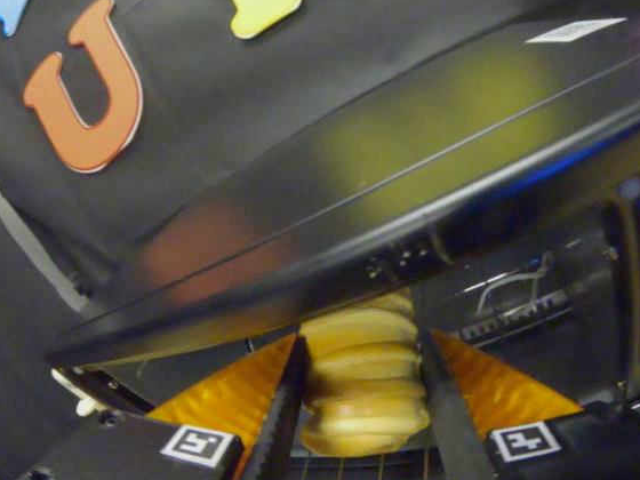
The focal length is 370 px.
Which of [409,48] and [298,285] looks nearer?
[298,285]

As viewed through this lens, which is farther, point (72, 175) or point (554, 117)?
point (72, 175)

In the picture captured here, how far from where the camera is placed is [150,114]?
0.505 m

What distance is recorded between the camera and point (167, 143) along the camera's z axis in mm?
517

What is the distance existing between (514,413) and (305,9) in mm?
505

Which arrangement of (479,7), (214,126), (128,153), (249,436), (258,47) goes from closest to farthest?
(249,436) < (479,7) < (258,47) < (214,126) < (128,153)

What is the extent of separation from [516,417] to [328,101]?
0.438 metres

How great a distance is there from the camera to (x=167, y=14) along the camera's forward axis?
43.9 cm

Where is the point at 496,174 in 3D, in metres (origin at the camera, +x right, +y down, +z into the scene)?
(0.027, -0.011, 0.052)

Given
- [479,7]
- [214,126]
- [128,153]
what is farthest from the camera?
[128,153]

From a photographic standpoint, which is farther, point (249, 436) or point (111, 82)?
point (111, 82)

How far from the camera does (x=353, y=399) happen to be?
0.109m

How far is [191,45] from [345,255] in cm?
53.8

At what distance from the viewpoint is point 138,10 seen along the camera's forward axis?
445 mm

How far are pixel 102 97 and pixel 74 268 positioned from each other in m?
0.429

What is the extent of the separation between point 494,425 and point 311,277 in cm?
6.6

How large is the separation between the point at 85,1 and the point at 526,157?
2.629 ft

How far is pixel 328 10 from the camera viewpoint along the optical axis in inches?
15.21

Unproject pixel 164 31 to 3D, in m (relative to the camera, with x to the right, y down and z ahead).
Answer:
(-0.252, -0.351, 0.450)

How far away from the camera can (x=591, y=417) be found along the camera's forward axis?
6.1 centimetres

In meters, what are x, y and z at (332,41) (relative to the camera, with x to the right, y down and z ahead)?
(0.009, -0.279, 0.402)

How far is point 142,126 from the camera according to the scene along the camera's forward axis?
51.6cm

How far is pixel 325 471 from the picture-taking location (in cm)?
18.3
